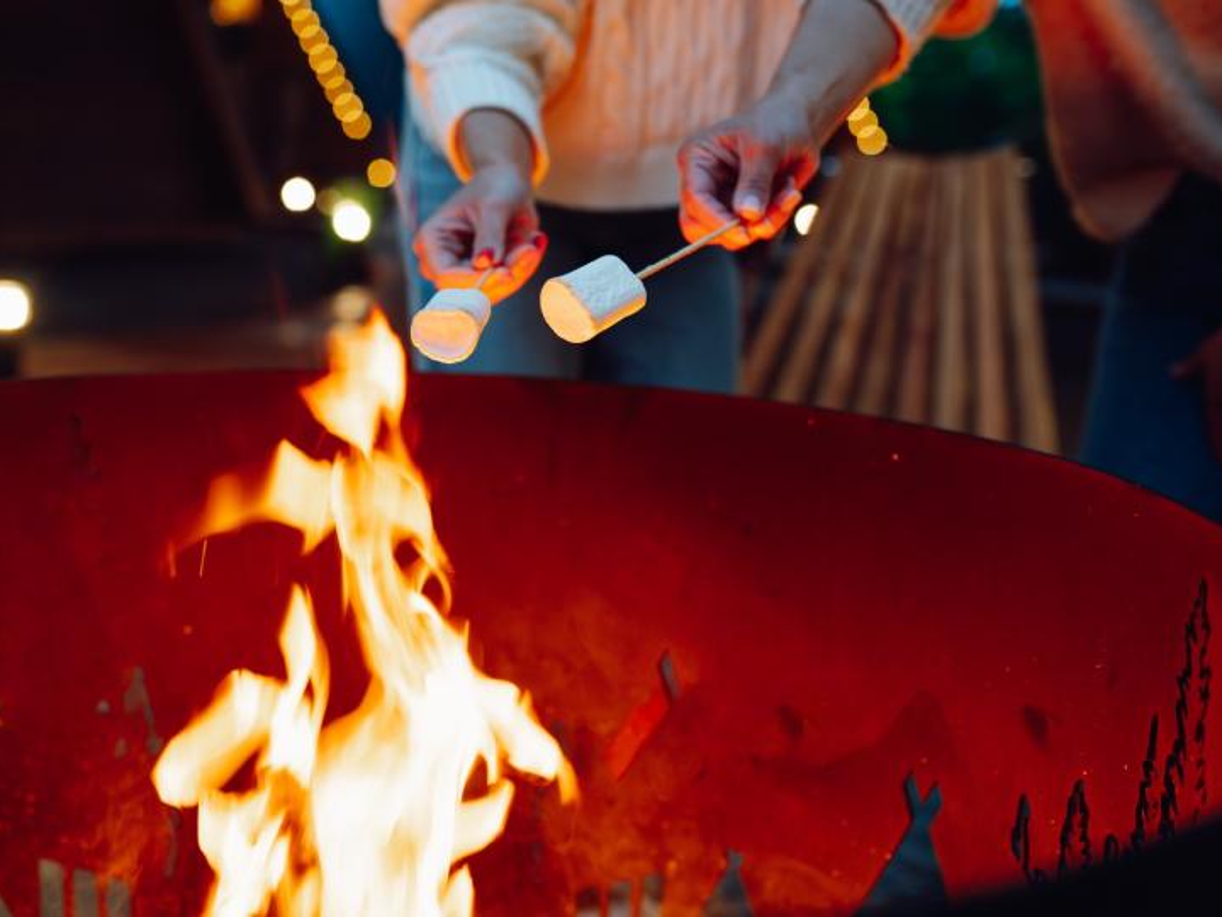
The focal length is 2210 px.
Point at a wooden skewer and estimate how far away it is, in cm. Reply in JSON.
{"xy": [688, 250], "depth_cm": 132.1}
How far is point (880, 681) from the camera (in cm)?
136.1
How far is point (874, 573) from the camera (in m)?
1.362
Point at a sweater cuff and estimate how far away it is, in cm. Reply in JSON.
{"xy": [481, 95], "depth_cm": 147.8}
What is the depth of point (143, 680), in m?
1.461
